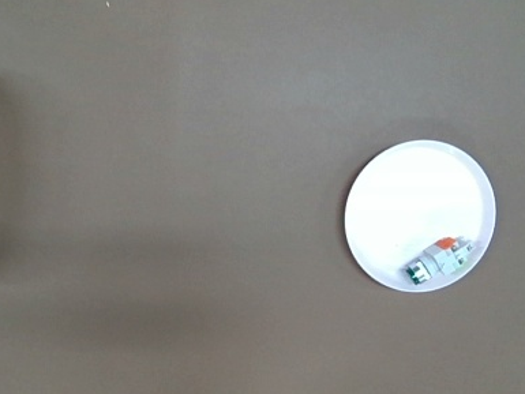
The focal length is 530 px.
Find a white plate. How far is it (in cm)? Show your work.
Position in the image: (422, 191)
Edge pixels: (345, 216), (495, 216)
Span in pixels = 495 − 345 = 150 px
Physical span ≈ 18.5 cm
Depth = focal length × physical span / span in pixels = 530 × 18.5 / 150 = 65.4 cm
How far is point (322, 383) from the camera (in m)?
0.688
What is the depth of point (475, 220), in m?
0.651
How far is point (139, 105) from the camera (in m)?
0.623
